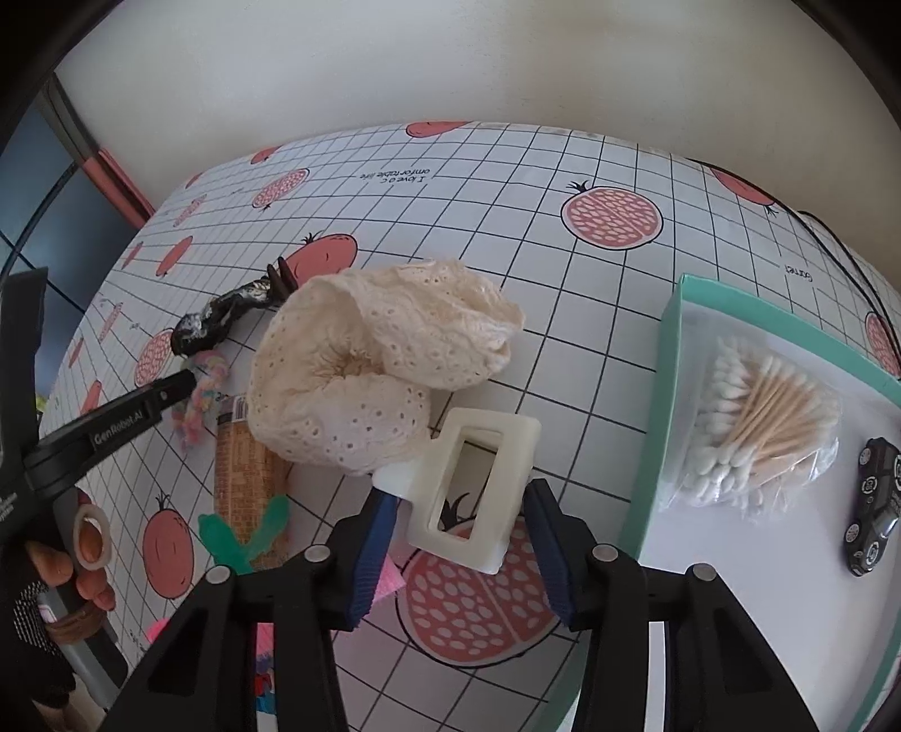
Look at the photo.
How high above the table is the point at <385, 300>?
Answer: Roughly 1.9 inches.
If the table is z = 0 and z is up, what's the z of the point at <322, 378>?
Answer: Roughly 1.5 inches.
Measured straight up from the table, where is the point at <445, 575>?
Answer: Roughly 0.0 inches.
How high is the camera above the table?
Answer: Roughly 5.4 inches.
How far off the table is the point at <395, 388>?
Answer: Roughly 1.5 inches.
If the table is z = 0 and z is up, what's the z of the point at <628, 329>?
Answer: Roughly 0.0 inches.
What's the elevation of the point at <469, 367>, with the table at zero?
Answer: Roughly 1.0 inches.
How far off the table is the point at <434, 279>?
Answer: Roughly 1.5 inches.
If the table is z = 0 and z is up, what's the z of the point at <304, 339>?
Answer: Roughly 1.7 inches.
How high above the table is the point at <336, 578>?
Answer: Roughly 2.4 inches.
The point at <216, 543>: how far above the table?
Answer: Roughly 1.7 inches.
